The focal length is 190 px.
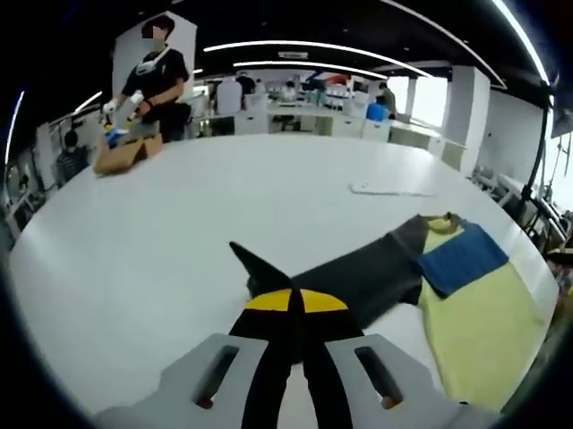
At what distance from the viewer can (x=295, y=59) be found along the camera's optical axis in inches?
191.07

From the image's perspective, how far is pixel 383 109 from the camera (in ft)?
7.046

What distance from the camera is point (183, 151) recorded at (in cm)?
72.9

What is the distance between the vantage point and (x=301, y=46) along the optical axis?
4.054m

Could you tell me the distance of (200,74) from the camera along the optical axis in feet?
13.646

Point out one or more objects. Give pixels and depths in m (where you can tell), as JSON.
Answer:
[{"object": "white desk", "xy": [179, 232], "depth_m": 0.299}, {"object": "blue panel", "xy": [461, 257]}, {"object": "garment", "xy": [479, 331]}]

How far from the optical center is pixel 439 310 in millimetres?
179

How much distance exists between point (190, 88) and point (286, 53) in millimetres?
4197

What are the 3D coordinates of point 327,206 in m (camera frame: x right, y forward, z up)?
(0.068, 0.389, 0.009)

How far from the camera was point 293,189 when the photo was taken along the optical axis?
441mm

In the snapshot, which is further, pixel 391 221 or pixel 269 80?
pixel 269 80

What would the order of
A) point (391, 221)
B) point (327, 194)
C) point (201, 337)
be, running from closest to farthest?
point (201, 337), point (391, 221), point (327, 194)

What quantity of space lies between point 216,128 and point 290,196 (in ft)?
8.646

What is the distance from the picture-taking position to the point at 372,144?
2.970ft

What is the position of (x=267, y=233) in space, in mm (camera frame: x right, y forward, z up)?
(-45, 313, -38)

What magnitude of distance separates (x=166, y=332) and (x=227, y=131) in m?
2.549

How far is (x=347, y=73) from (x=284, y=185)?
6.789 metres

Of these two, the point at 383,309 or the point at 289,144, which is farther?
the point at 289,144
